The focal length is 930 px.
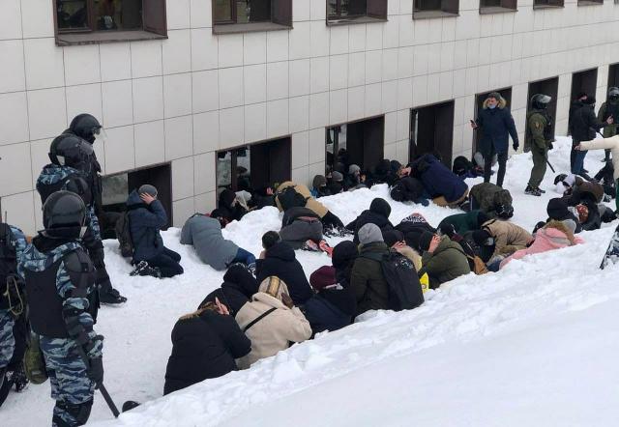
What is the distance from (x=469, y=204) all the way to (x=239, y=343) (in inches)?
335

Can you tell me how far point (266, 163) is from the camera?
14750 millimetres

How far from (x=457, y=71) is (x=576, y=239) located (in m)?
8.06

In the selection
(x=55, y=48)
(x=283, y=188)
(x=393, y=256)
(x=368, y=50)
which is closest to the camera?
(x=393, y=256)

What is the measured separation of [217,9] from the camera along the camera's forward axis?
13.1 meters

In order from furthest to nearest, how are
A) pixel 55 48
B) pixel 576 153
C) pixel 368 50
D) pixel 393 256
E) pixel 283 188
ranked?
pixel 576 153, pixel 368 50, pixel 283 188, pixel 55 48, pixel 393 256

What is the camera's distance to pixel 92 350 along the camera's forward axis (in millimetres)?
5945

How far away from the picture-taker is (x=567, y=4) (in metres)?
22.1

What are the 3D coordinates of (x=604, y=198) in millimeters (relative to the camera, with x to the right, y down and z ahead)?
(5036, -255, 15914)

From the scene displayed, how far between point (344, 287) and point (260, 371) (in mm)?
1799

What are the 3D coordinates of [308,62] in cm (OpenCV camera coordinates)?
(-2, -231, 1427)

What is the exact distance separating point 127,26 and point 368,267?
17.4 feet

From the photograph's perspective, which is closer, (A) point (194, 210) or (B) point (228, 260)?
(B) point (228, 260)

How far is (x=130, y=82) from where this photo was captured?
11375mm

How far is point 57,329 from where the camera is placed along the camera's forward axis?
6.00 meters

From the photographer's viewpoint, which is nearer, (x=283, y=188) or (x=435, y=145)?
(x=283, y=188)

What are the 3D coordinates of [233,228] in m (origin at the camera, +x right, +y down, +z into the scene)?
(-0.97, 0.19, 11.89)

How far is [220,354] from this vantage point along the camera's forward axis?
6.75 m

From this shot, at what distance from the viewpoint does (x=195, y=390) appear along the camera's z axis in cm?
639

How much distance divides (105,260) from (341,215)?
4.27 metres

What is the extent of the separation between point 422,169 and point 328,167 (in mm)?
1962

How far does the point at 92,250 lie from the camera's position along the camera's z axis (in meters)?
8.25

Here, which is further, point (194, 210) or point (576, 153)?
point (576, 153)
